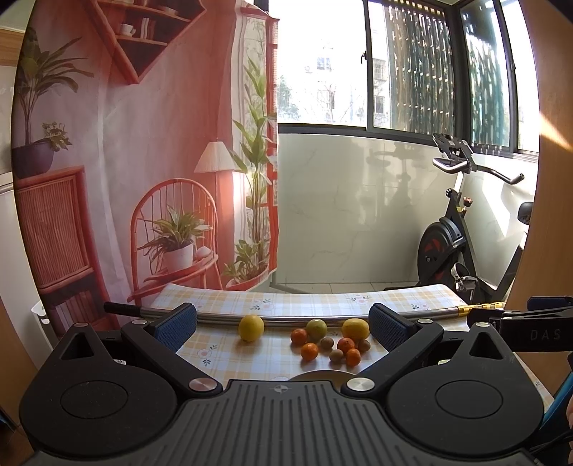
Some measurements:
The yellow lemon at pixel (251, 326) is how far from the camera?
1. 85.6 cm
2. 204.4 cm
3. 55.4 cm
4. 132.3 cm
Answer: 3
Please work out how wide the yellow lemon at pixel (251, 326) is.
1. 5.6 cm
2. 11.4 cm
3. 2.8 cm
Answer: 1
